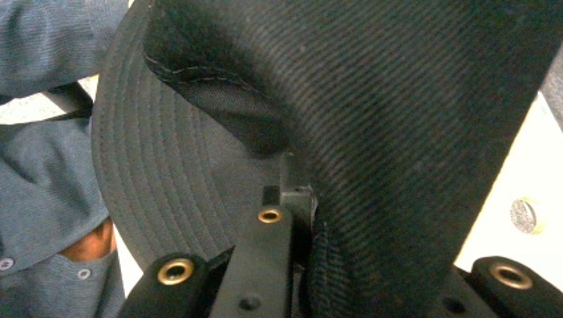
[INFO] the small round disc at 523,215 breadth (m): 0.032
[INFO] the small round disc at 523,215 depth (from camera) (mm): 367
